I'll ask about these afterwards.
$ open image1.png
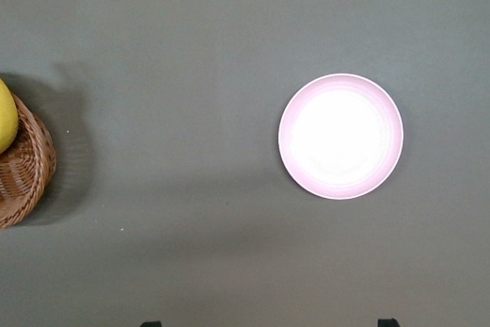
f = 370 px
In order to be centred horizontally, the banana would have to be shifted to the right.
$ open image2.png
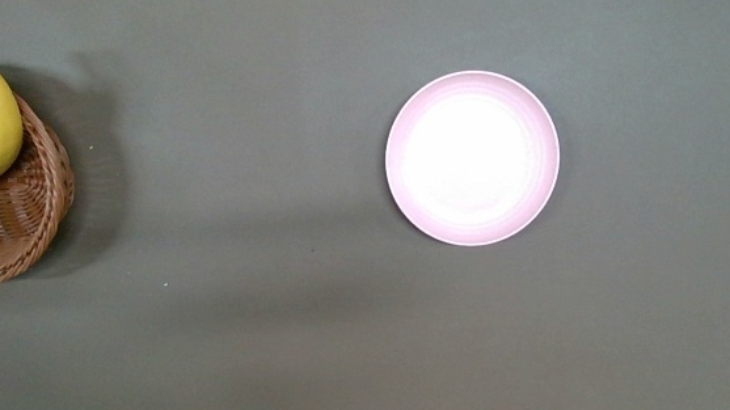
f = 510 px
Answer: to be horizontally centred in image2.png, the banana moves right.
